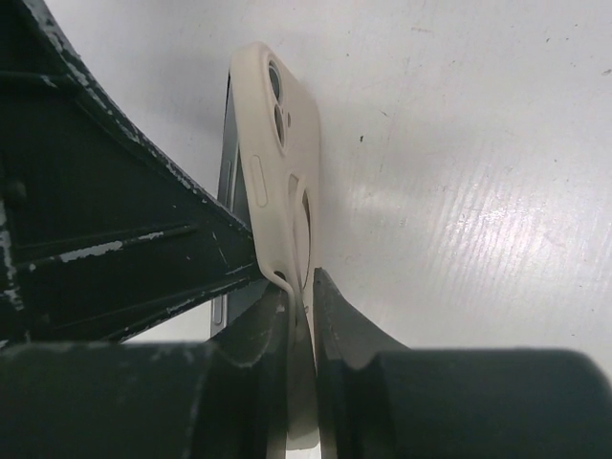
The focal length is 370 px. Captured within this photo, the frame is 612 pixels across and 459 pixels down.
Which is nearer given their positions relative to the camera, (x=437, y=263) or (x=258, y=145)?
(x=258, y=145)

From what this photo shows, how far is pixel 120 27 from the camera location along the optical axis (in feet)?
0.740

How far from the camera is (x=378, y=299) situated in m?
0.203

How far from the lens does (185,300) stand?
0.401 ft

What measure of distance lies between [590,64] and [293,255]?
16.8cm

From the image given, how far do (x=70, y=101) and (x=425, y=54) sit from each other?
16.3 cm

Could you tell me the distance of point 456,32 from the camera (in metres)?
0.184

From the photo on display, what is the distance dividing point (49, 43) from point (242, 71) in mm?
52

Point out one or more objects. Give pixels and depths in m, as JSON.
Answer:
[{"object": "phone case", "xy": [282, 163], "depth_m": 0.131}]

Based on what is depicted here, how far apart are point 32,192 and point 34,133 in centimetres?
1.5

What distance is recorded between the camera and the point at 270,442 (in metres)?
0.070

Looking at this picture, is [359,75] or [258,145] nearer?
[258,145]

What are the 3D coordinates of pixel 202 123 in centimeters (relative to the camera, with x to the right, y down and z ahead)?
(-6.2, -6.2, 21.9)

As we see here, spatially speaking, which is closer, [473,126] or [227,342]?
[227,342]

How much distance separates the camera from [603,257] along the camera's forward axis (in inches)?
6.99

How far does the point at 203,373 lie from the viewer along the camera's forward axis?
0.035 m

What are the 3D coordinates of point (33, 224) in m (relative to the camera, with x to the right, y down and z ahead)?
(-0.068, -0.001, 0.091)

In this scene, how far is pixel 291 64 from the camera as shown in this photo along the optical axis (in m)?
0.205
